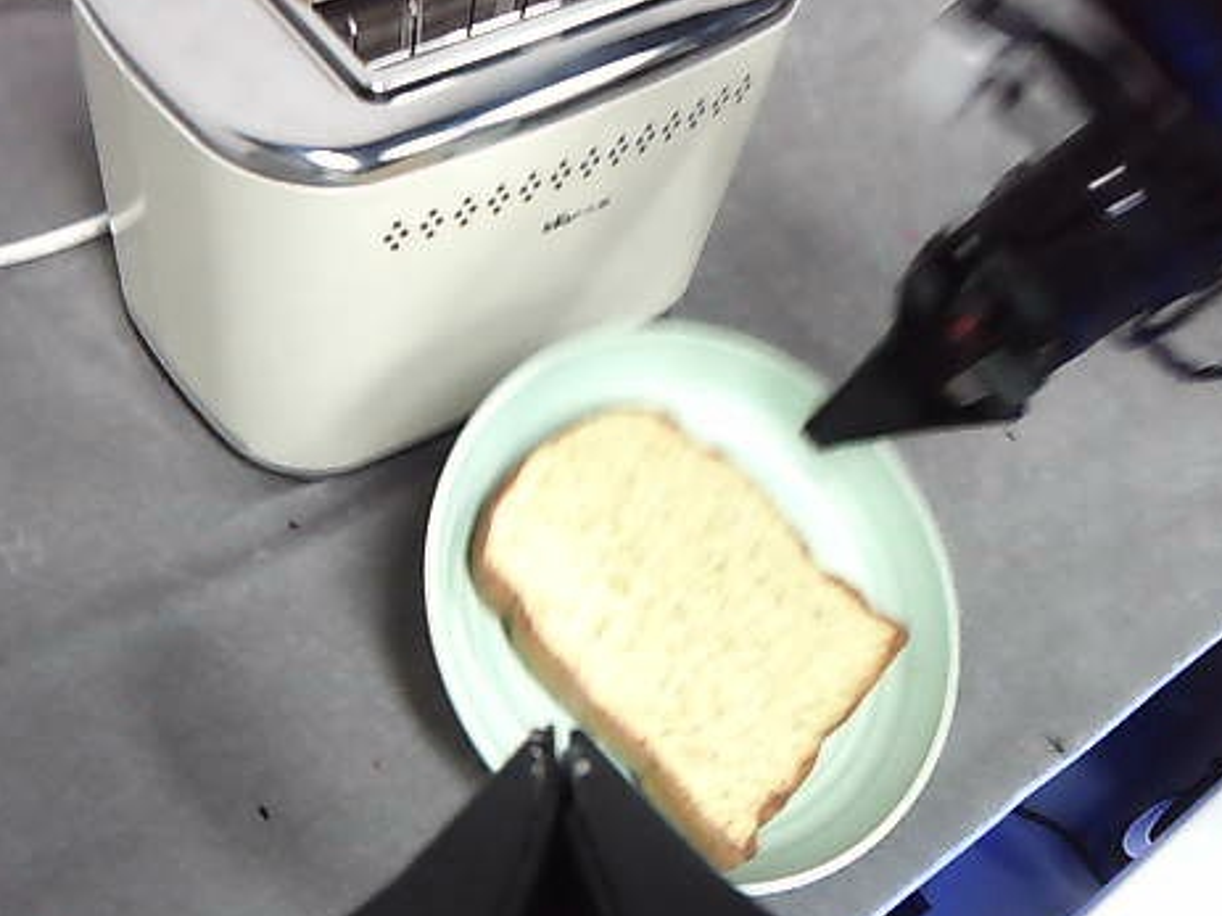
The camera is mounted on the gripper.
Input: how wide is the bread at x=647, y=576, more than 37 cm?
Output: no
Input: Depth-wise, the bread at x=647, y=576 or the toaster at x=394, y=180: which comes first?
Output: the toaster
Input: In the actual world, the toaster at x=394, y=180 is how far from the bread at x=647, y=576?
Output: 17.0 cm
